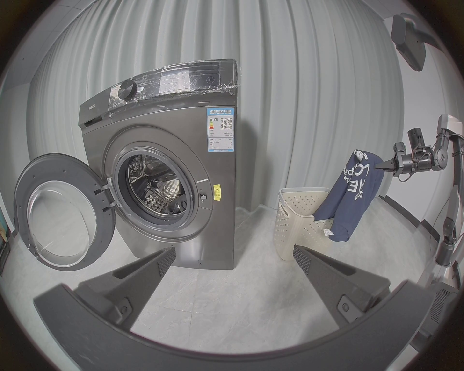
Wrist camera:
Figure out the length of the white care label @ <220, 119>. (in cm) Use a full sentence.

Taking its longest dimension, the white care label @ <220, 119> measures about 10.8 cm.

Need depth of the dark garment from the camera. (in cm) Use a full sentence.

From the lens, the dark garment is about 36.5 cm away.

